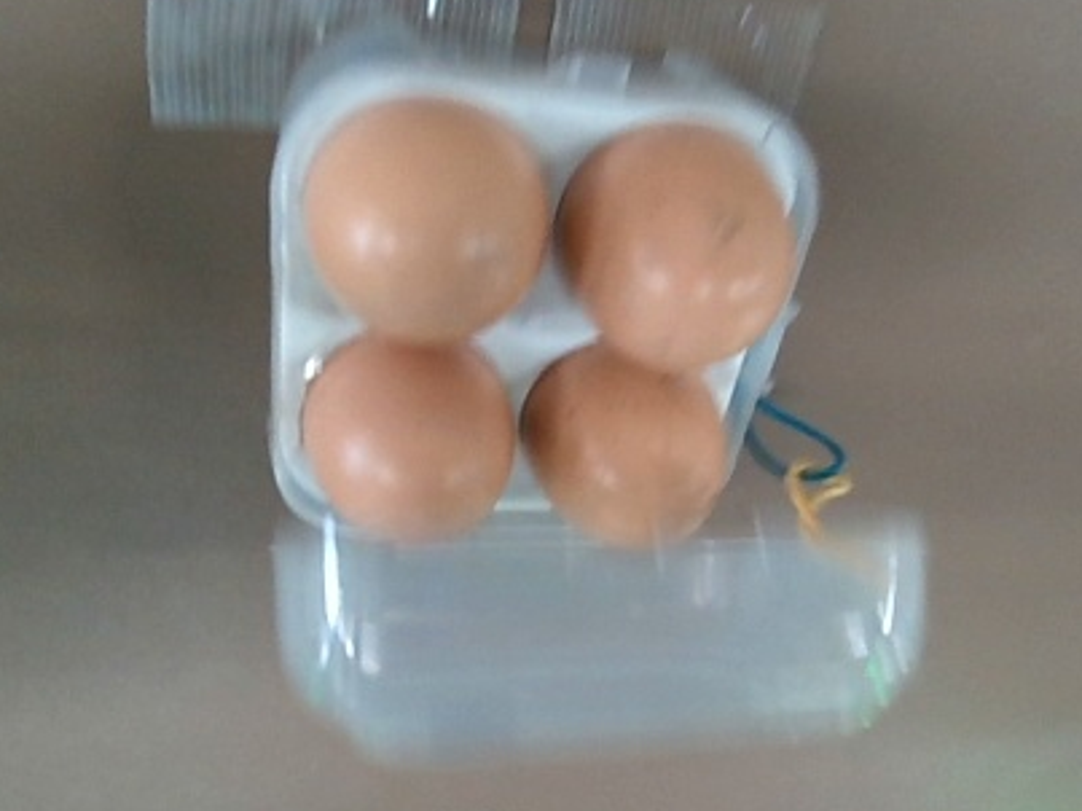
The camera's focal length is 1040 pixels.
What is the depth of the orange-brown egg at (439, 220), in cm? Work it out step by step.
Physical span ≈ 4.3 cm
Opposite edges: (304, 220), (551, 220)
Span in the image = 551 − 304 = 247 px
Distance from the camera = focal length × physical span / span in the image = 1040 × 4.3 / 247 = 18.1 cm
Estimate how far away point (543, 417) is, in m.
0.21
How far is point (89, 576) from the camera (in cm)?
26.9
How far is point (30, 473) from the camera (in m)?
0.25
